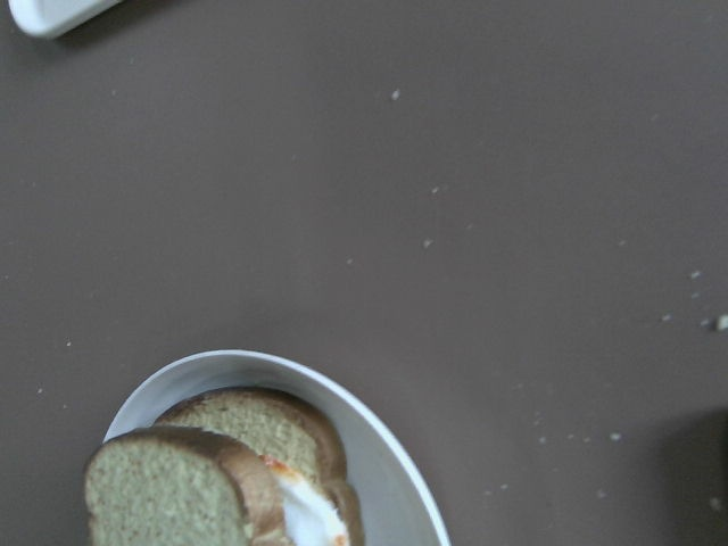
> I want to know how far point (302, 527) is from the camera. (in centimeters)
Approximately 21.6 centimeters
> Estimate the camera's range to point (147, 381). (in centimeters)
Approximately 25.6 centimeters
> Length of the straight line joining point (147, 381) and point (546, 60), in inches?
Approximately 9.0 inches
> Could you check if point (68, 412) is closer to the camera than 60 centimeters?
Yes
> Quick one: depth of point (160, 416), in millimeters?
Approximately 259 millimeters
